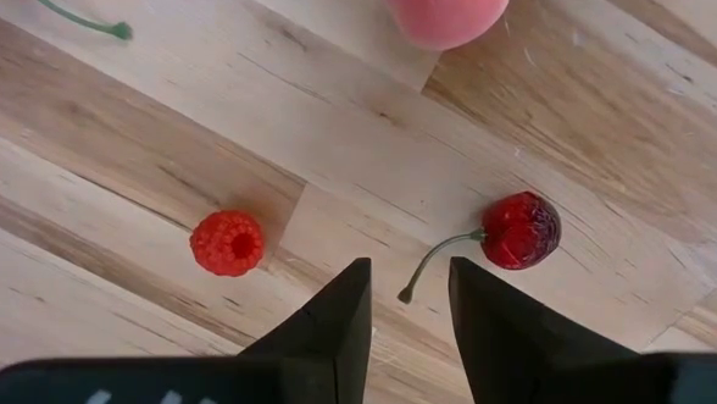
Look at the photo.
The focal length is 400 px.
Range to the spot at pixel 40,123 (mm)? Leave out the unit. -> 148
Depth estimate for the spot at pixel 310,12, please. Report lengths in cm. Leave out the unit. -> 11.5
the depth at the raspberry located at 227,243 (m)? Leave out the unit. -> 0.132
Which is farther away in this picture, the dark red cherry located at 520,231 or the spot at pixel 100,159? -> spot at pixel 100,159
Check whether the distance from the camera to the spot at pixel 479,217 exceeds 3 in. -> yes
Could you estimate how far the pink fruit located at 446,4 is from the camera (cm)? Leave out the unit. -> 8.5
